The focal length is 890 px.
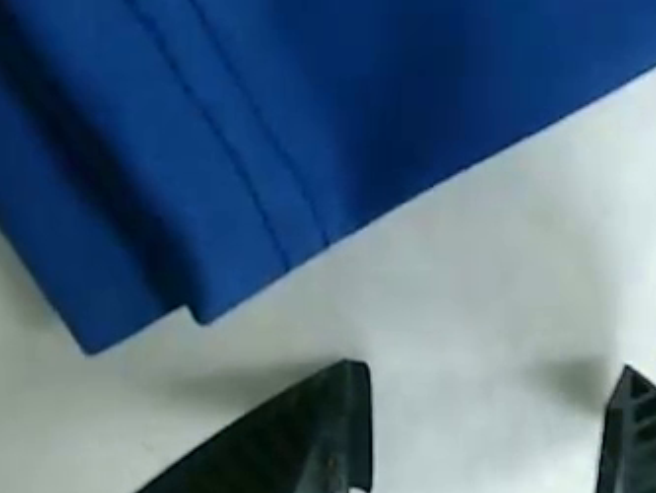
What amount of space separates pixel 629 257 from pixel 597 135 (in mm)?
17

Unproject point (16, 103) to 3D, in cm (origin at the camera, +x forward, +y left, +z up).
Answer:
(10.3, 3.4, 1.6)

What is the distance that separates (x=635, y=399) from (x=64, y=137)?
0.077 metres

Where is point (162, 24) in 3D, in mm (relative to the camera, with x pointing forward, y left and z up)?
(100, 18, 24)

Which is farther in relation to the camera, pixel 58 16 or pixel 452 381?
pixel 452 381

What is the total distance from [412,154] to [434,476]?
0.046 m

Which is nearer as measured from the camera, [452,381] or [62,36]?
[62,36]

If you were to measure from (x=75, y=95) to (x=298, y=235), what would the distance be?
0.028 meters

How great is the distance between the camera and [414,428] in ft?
0.395

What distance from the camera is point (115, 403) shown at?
117mm

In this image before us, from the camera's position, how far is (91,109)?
99 millimetres

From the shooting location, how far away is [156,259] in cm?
10.5

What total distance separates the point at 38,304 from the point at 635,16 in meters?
0.079

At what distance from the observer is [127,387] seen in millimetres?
117

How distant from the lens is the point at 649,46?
0.097 m

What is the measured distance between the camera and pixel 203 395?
0.118 metres

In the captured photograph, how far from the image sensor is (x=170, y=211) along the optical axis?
10.0 cm

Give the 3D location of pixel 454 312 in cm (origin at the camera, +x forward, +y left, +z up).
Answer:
(11.7, -1.7, -0.9)

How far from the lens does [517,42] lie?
0.101 meters
